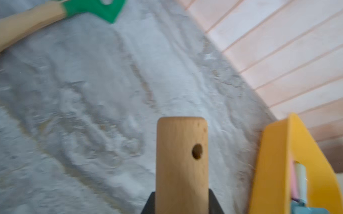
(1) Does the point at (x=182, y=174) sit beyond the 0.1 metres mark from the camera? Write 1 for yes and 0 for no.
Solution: 0
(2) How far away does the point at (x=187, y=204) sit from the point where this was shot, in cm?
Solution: 6.6 centimetres
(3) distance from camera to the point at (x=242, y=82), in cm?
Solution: 40.7 centimetres
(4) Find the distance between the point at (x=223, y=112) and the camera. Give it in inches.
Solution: 12.6 inches
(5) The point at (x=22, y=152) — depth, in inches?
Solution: 5.7 inches
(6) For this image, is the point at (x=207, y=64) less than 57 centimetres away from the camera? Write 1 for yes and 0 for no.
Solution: 1
